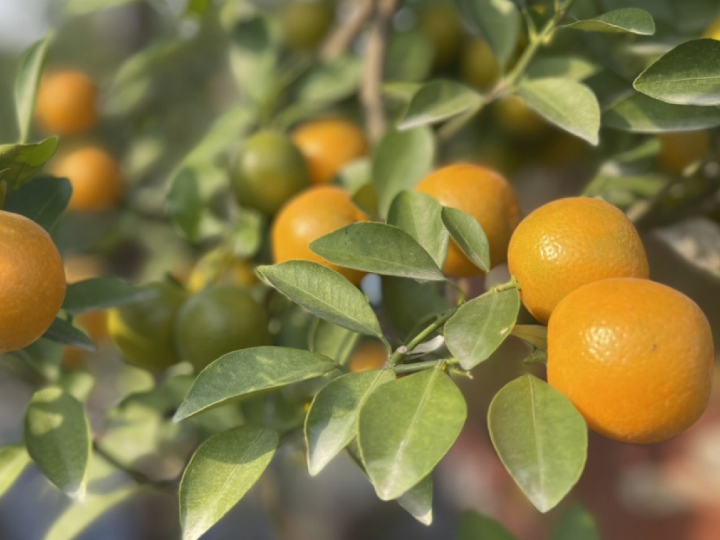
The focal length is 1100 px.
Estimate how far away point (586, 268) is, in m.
0.279
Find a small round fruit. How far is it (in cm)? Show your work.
Location: (632, 357)
Endpoints: (565, 300), (699, 415)
Size in the image = √((699 - 565)² + (415 - 300)²) = 177 px
Actual size ≈ 4.2 cm
Distance from the camera = focal length × actual size / size in the image = 1100 × 4.2 / 177 = 26.1 cm
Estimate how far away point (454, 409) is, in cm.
26.0
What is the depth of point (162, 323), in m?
0.378
